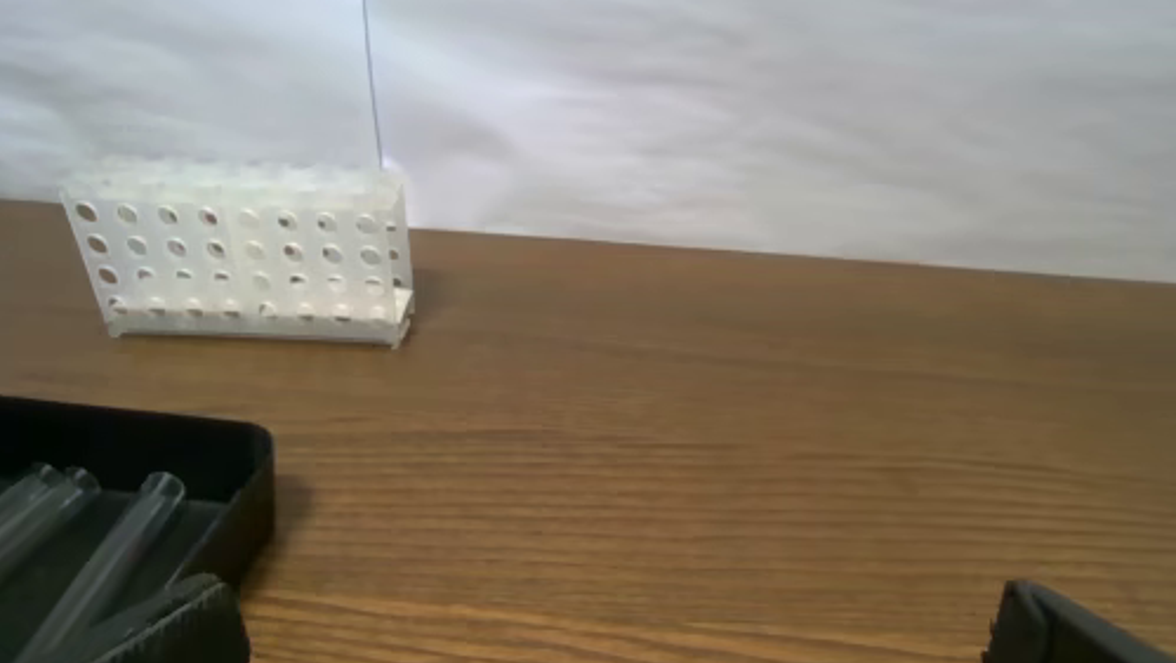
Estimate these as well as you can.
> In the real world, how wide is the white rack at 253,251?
approximately 9.9 cm
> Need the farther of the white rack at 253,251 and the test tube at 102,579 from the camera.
the white rack
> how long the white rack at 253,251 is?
approximately 18.5 cm
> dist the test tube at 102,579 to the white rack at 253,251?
approximately 20.7 cm
